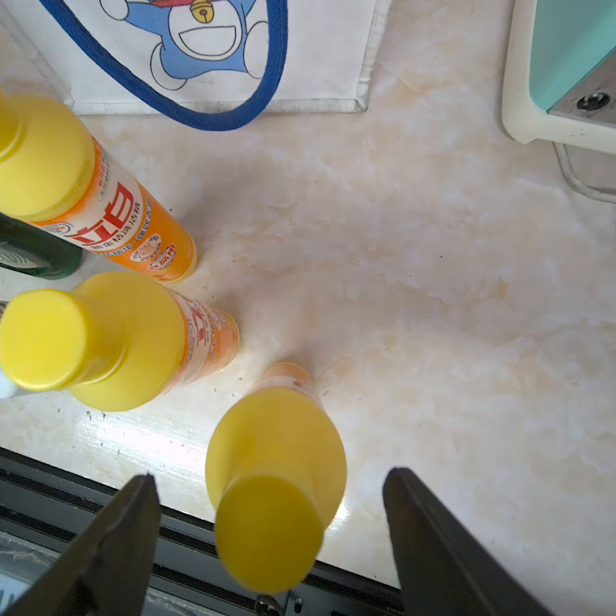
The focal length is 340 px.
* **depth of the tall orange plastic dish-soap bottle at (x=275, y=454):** 10.6 centimeters
